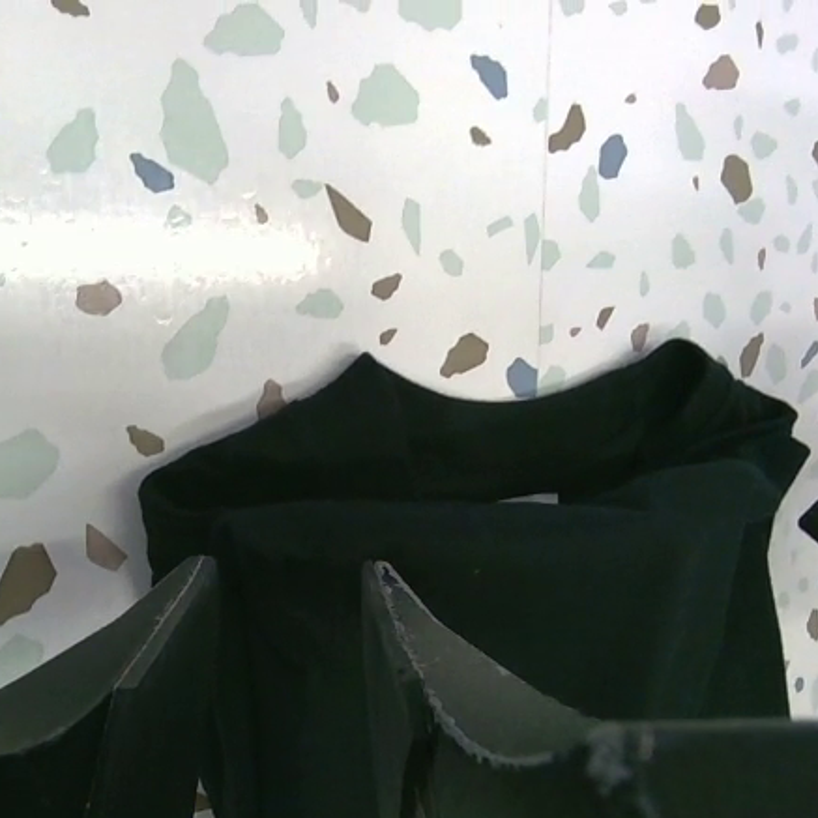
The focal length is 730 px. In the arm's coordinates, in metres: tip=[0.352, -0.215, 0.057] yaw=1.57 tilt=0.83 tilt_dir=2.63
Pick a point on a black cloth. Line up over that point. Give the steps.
Black cloth: pixel (622, 598)
Where the gripper would land: (228, 538)
Gap right in the image: about 0.131 m
Gap up in the image: about -0.033 m
Image right, in the arm's axes = (cos(yaw), sin(yaw)) = (cos(1.57), sin(1.57)) = (0.001, 1.000)
Image up, in the arm's axes = (-sin(yaw), cos(yaw)) = (-1.000, 0.001)
Move = gap right * image right + gap up * image up = 0.131 * (0.001, 1.000) + (-0.033) * (-1.000, 0.001) = (0.033, 0.131) m
New position = tip + move = (0.352, -0.215) + (0.033, 0.131) = (0.385, -0.084) m
Length of the move = sqrt(0.033^2 + 0.131^2) = 0.135 m
Lined up already (within 0.02 m)? 0.135 >= 0.02, so no
